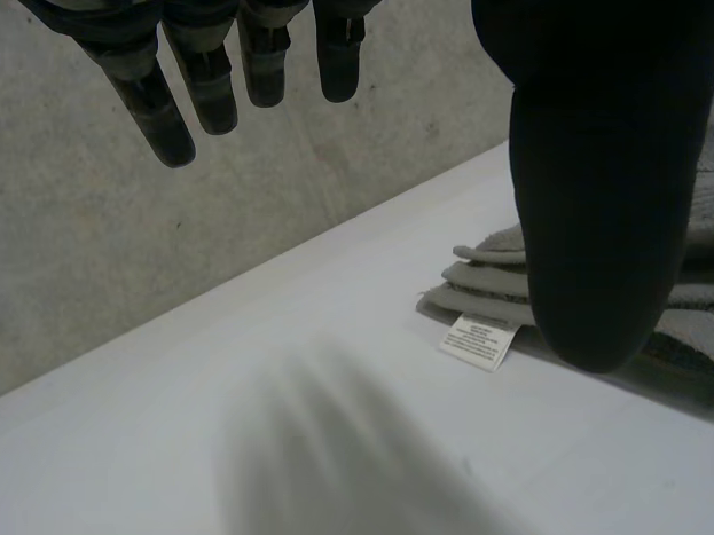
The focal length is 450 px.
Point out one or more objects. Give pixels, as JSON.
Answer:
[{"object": "small white label", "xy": [476, 339]}]

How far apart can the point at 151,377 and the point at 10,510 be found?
0.477 ft

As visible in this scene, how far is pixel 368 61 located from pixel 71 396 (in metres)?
0.58

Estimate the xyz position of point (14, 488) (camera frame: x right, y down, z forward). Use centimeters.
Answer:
(-26.2, 16.9, 33.9)

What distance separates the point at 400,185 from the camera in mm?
730

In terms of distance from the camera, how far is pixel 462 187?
0.63 meters

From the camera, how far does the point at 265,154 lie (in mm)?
640

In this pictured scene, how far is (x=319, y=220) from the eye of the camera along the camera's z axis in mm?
687

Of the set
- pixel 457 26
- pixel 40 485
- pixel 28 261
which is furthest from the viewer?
pixel 457 26

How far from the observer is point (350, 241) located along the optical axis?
60.0 cm

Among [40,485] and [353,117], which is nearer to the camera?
[40,485]

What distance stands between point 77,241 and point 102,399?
236 mm

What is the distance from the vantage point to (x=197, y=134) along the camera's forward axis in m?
0.60

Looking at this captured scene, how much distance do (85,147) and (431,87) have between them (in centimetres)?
50.6

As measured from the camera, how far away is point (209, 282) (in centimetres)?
63.7

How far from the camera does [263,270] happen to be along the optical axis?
62.8 centimetres

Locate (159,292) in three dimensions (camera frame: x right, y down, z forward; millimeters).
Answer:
(-270, 35, 615)

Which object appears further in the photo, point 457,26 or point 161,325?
point 457,26
